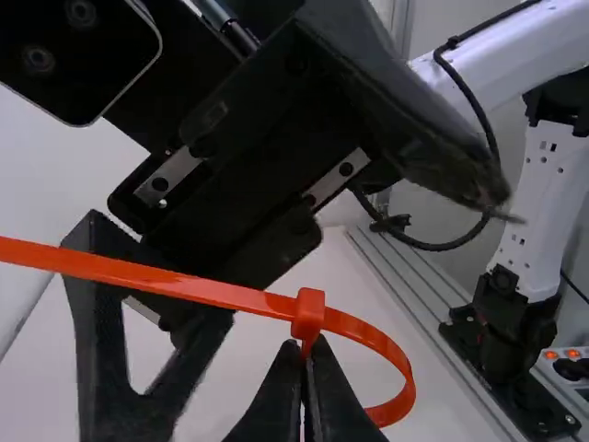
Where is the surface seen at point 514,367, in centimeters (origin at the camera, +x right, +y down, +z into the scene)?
(27.9, 18.8, 46.7)

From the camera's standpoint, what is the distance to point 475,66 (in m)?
0.252

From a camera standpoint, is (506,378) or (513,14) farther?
(506,378)

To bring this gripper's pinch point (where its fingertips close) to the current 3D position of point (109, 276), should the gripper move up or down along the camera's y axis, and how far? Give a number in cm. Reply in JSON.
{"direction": "up", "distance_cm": 2.3}

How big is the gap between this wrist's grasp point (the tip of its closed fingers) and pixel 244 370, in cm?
49.9

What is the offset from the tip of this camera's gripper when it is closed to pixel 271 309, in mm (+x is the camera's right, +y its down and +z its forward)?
(-8, -15, -12)

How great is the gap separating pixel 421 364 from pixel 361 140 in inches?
20.59

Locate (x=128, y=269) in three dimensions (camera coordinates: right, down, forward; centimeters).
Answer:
(-3.8, 1.0, 7.9)

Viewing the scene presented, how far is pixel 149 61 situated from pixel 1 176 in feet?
2.357

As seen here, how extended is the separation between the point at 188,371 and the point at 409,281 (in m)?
0.679

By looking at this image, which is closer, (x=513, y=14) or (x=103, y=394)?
(x=103, y=394)

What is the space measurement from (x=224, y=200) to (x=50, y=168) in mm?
805

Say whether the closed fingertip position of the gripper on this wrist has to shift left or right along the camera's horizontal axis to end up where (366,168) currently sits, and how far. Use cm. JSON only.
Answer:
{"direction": "right", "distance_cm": 2.6}

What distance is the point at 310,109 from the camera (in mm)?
130

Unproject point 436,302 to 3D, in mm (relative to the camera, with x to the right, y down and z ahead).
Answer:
(250, 145, 666)

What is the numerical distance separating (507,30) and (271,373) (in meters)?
0.293

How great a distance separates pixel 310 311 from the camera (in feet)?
0.273

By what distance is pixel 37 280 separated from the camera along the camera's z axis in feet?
2.375

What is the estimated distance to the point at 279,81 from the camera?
0.116m

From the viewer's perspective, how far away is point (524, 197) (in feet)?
1.268

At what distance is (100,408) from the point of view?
70 millimetres

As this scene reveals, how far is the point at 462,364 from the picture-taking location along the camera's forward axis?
54.5cm

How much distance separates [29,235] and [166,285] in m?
0.822

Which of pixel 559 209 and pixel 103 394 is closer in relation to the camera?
pixel 103 394

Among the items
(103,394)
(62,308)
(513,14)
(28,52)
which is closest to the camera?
(103,394)

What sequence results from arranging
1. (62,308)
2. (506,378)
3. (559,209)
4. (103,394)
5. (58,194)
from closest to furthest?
(103,394) < (559,209) < (506,378) < (62,308) < (58,194)

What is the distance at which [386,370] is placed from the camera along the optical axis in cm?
55.4
